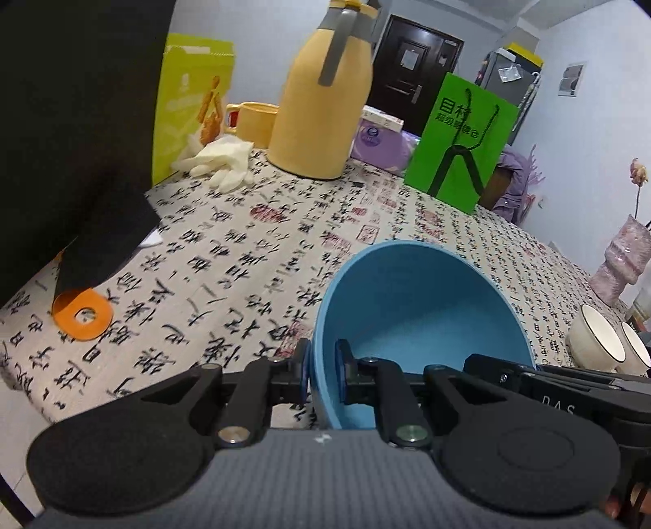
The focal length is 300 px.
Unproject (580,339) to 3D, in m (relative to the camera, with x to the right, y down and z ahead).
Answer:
(0.363, 0.098, 0.307)

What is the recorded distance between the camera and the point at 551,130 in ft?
5.74

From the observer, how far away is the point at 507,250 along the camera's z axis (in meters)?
0.55

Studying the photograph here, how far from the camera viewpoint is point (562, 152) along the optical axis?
1.54m

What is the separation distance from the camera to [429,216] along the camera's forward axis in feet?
1.76

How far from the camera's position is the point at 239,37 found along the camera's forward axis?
2.28 meters

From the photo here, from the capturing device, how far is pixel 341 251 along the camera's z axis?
1.167 feet

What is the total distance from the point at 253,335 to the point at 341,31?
1.302 feet

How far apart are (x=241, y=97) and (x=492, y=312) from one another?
319.1 cm

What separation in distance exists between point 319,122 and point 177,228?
27.8 centimetres

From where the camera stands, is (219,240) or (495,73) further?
(495,73)

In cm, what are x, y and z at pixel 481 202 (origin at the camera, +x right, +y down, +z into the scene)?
(70.9, -30.8, 121.0)

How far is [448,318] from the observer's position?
0.20m

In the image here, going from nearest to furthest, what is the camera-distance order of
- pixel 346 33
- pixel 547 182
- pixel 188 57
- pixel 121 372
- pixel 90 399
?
pixel 90 399 → pixel 121 372 → pixel 188 57 → pixel 346 33 → pixel 547 182

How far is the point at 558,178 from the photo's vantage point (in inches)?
60.86

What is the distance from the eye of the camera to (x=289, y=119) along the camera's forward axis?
0.45 m

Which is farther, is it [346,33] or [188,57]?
[346,33]

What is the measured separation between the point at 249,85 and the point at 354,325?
3128 mm

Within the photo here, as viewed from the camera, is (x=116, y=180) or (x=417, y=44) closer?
(x=116, y=180)

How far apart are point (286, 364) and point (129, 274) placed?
20.7 cm

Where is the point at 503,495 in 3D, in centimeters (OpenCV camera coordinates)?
(3.1, 3.8, 3.4)

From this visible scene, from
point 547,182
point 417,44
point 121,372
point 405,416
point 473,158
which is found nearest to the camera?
point 405,416

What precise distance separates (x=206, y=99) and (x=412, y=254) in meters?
0.40
